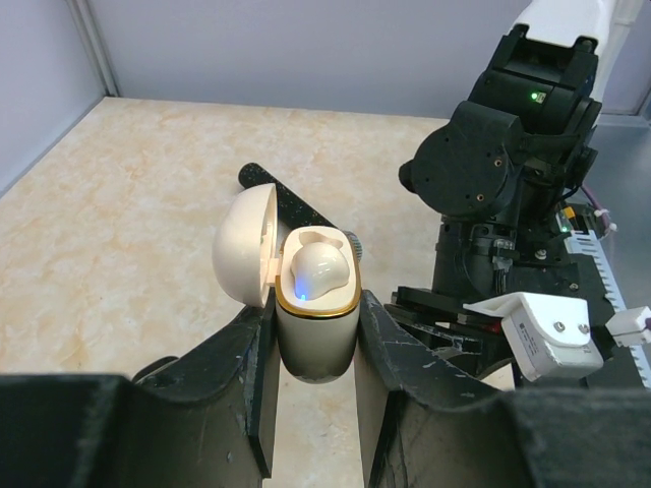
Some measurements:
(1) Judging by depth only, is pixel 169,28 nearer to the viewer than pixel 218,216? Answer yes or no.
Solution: no
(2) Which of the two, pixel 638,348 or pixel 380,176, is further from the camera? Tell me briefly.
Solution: For pixel 638,348 versus pixel 380,176, the deeper object is pixel 380,176.
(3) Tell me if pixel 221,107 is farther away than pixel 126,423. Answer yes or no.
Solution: yes
